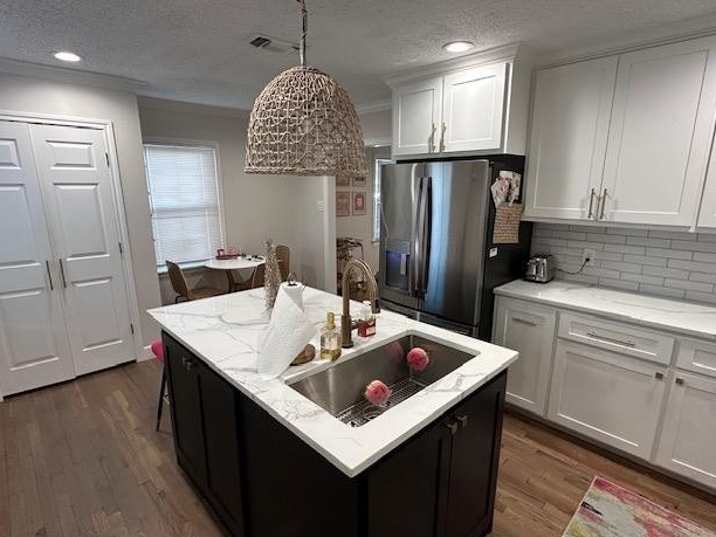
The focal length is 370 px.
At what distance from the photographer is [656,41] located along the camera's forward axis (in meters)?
1.94

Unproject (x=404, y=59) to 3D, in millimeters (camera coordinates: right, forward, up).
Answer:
(300, 2403, 1354)

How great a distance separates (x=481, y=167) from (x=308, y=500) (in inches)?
77.6

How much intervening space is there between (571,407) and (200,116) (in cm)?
441

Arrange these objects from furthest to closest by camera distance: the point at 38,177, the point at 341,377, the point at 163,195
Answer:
1. the point at 163,195
2. the point at 38,177
3. the point at 341,377

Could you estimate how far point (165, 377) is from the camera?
2148 mm

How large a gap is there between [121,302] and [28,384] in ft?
2.81

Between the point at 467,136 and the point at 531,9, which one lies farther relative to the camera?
the point at 467,136

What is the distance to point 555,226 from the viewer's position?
8.91 feet

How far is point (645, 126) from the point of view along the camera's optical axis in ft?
6.69

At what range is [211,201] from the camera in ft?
14.5

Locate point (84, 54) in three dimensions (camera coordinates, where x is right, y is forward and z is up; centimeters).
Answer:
(-170, 235, 134)

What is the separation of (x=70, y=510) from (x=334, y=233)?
3.38 meters

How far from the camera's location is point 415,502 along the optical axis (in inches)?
45.1

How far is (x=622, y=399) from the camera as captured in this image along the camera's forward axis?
6.86 feet

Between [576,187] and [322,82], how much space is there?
1.94m

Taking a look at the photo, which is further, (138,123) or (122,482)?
(138,123)

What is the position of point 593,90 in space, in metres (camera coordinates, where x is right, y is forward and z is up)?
(1.39, 2.18, 1.05)

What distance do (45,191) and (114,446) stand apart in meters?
1.92

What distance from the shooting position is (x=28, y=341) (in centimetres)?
287

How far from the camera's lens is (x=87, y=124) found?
2.89 m

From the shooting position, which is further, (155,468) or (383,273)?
(383,273)

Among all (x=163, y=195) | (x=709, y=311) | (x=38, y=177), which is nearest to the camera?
(x=709, y=311)
